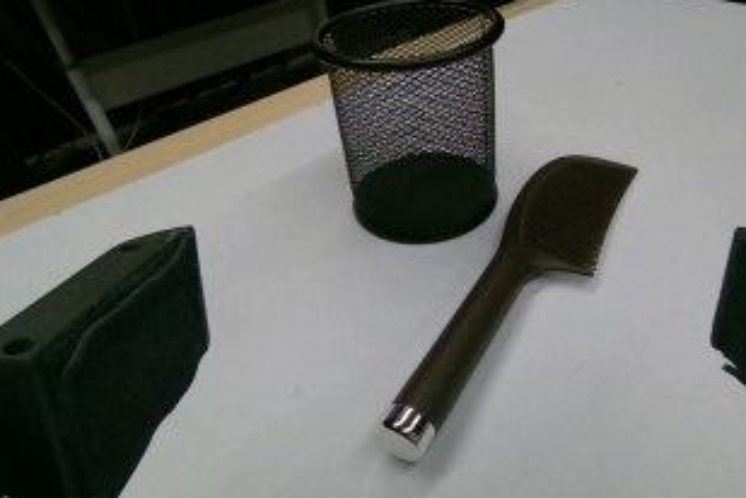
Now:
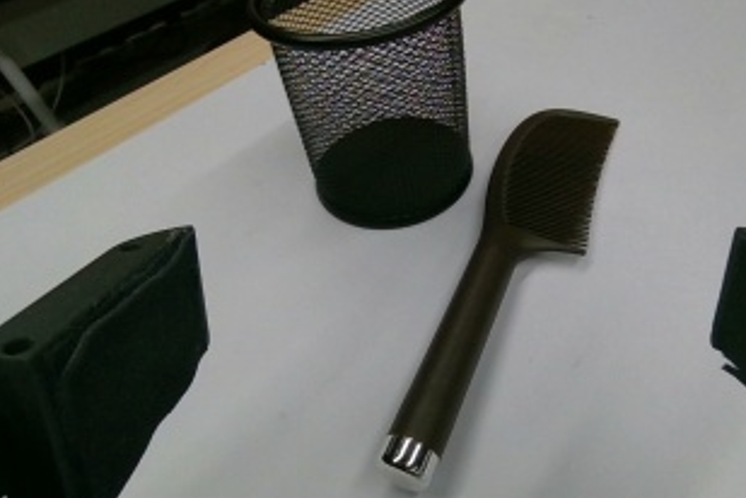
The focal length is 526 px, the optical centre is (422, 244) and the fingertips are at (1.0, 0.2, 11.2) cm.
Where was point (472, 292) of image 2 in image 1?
[483, 296]
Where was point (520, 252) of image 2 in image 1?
[532, 269]
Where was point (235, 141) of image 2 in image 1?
[286, 164]
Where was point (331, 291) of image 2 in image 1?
[357, 292]
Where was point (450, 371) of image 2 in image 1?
[454, 359]
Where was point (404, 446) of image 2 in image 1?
[405, 413]
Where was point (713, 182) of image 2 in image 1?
[723, 225]
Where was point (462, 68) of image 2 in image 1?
[492, 104]
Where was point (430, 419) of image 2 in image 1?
[432, 395]
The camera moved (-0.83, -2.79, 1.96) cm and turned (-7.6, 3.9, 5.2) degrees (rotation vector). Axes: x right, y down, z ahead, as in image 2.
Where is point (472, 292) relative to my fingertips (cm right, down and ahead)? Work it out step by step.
Match in image 1: (483, 296)
Lens distortion: small
Without the rotation = (483, 296) rotated by (7.6, -3.9, -5.2) degrees = (448, 222)
Parallax in y = 222 - 292 = -70 px
Pixels from centre = 222 - 244 = -22 px
Depth = (focal length * move down - pixels from centre * move ahead) / parallax = (526 * (-2.79) - (-22) * 1.96) / (-70) = (-1467.54 - (-43.12)) / (-70) = -1424.42 / (-70) = 20.3 cm
Right of the camera = (x - centre x) * depth / focal length = (472 - 422) * 20.3 / 526 = 1.9 cm
Down from the camera = (y - centre y) * depth / focal length = (292 - 244) * 20.3 / 526 = 1.9 cm
From the fingertips = (right, down, depth) - fingertips = (1.9, 1.9, 20.3) - (1.0, 0.2, 11.2) = (0.9, 1.7, 9.1) cm
Would closing now pinch that exact spot? no
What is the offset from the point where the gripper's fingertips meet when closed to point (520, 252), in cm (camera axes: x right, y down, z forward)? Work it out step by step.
Match in image 1: (532, 269)
Lens distortion: small
Without the rotation = (532, 269) rotated by (7.6, -3.9, -5.2) degrees = (494, 191)
Parallax in y = 191 - 252 = -61 px
Pixels from centre = 191 - 244 = -53 px
Depth = (focal length * move down - pixels from centre * move ahead) / parallax = (526 * (-2.79) - (-53) * 1.96) / (-61) = (-1467.54 - (-103.88)) / (-61) = -1363.66 / (-61) = 22.4 cm
Right of the camera = (x - centre x) * depth / focal length = (520 - 422) * 22.4 / 526 = 4.2 cm
Down from the camera = (y - centre y) * depth / focal length = (252 - 244) * 22.4 / 526 = 0.3 cm
From the fingertips = (right, down, depth) - fingertips = (4.2, 0.3, 22.4) - (1.0, 0.2, 11.2) = (3.2, 0.1, 11.2) cm
Would closing now pinch that exact spot? no
